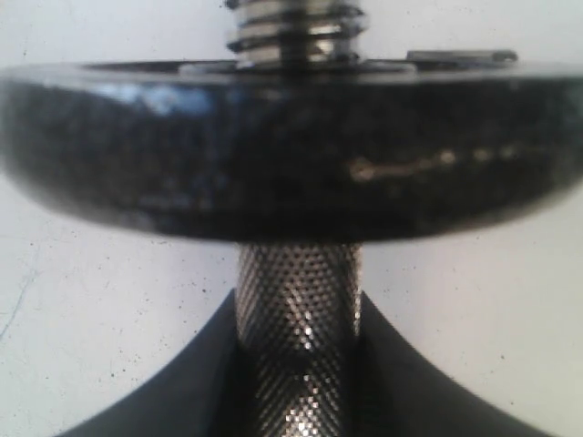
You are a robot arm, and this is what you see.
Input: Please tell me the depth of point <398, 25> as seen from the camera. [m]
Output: The depth is 0.173 m.
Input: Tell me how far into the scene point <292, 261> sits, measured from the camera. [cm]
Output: Roughly 7.6 cm from the viewpoint.
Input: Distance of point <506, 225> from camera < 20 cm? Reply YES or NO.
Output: YES
